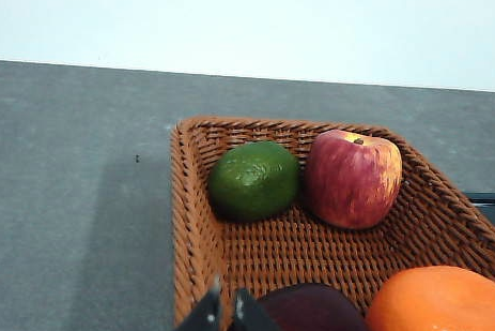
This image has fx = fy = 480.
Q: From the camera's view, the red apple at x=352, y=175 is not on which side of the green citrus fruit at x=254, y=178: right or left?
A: Left
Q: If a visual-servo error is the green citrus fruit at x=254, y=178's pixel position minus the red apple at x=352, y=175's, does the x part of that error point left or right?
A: Left
